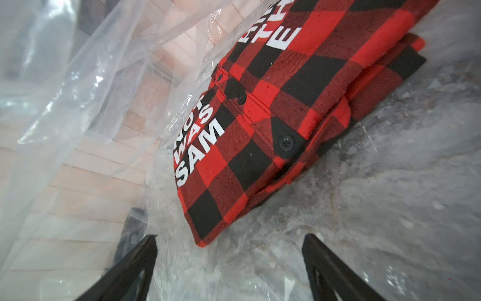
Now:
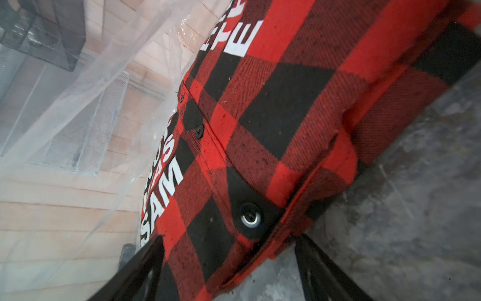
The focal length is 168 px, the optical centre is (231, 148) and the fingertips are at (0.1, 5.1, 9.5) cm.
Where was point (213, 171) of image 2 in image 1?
[258, 122]
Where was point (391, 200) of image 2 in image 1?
[367, 144]
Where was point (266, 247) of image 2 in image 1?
[293, 167]
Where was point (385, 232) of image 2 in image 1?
[361, 162]
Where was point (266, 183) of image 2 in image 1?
[300, 122]
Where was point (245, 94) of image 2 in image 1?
[285, 73]
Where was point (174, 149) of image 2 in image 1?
[214, 113]
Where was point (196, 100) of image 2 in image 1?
[237, 78]
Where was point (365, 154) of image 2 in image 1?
[355, 114]
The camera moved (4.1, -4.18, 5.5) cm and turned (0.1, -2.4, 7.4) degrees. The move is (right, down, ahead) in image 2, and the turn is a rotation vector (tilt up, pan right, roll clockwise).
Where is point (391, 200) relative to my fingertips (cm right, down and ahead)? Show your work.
Same point in image 1: (367, 144)
Lens distortion: small
Corrected for the turn = (367, 144) rotated by (-0.1, 2.4, -7.4) degrees = (377, 126)
Shift in y = 126 - 200 = -74 px
Pixels from centre = 126 - 148 = -22 px
Depth = (focal length * move down - pixels from centre * move ahead) / shift = (168 * (-4.18) - (-22) * 5.5) / (-74) = (-702.24 - (-121)) / (-74) = -581.24 / (-74) = 7.9 cm
Right of the camera ≈ 7.5 cm
Down from the camera ≈ 2.2 cm
Offset = (right, down, depth) - fingertips = (7.5, 2.2, 7.9) - (0.1, 5.1, 9.5) = (7.4, -2.9, -1.6) cm
If I closed now, would that point be between the fingertips? no
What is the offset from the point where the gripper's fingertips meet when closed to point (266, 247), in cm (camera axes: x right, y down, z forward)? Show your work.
Same point in image 1: (293, 167)
Lens distortion: small
Corrected for the turn = (293, 167) rotated by (-0.1, 2.4, -7.4) degrees = (303, 159)
Shift in y = 159 - 247 = -88 px
Pixels from centre = 159 - 148 = 11 px
Depth = (focal length * move down - pixels from centre * move ahead) / shift = (168 * (-4.18) - 11 * 5.5) / (-88) = (-702.24 - 60.5) / (-88) = -762.74 / (-88) = 8.7 cm
Right of the camera ≈ 1.8 cm
Down from the camera ≈ 4.8 cm
Offset = (right, down, depth) - fingertips = (1.8, 4.8, 8.7) - (0.1, 5.1, 9.5) = (1.7, -0.3, -0.8) cm
If I closed now, would that point be between the fingertips? yes
